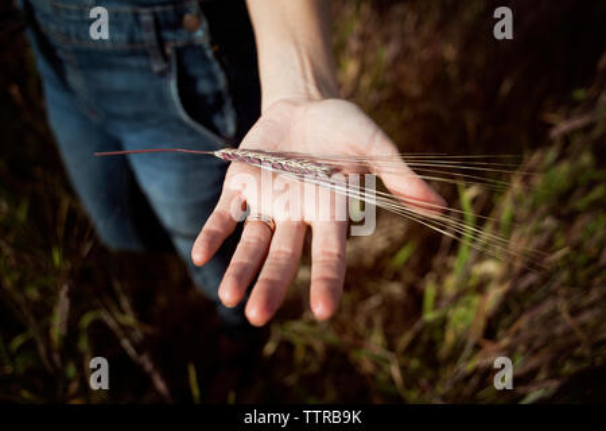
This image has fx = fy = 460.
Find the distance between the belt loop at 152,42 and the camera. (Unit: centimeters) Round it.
39
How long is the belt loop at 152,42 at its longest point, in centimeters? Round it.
5
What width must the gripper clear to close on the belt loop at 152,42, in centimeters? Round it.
1
